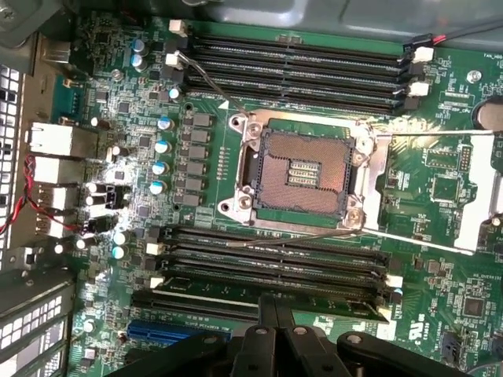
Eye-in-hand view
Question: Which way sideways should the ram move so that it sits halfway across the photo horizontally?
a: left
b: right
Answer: a

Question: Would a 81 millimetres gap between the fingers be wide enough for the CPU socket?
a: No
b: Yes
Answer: b

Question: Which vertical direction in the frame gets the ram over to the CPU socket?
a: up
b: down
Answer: a

